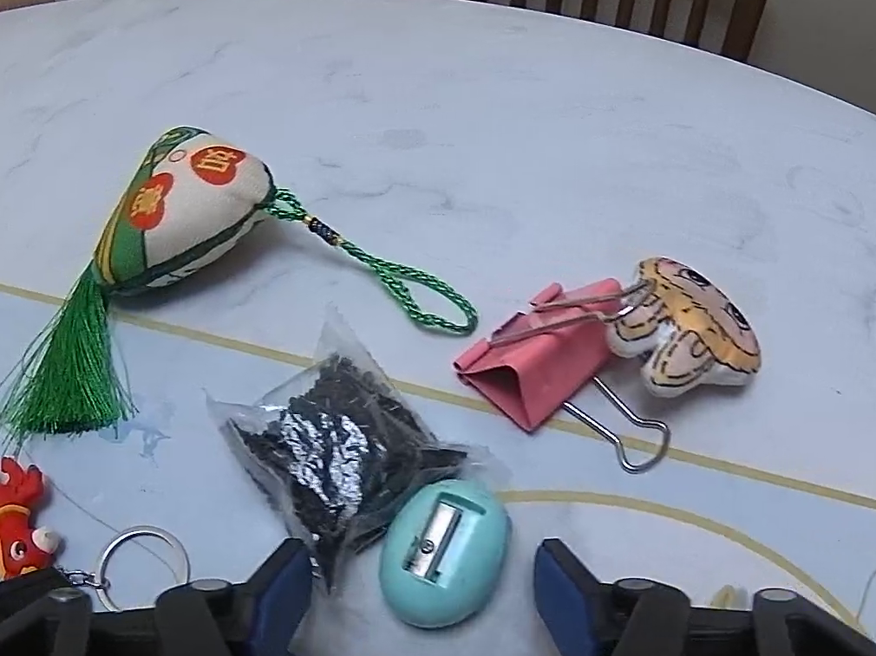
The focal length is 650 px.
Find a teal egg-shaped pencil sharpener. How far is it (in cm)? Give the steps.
Location: (445, 546)
Opposite edges: (427, 628), (459, 480)
Size in pixels = √((459 - 427)² + (628 - 480)²) = 151 px
Real size ≈ 3.9 cm
Distance from the camera = focal length × real size / size in pixels = 650 × 3.9 / 151 = 16.8 cm
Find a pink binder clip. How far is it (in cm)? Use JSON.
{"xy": [537, 362], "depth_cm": 18.3}
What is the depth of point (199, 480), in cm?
18.8
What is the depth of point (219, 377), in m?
0.209
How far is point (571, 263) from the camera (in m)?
0.237
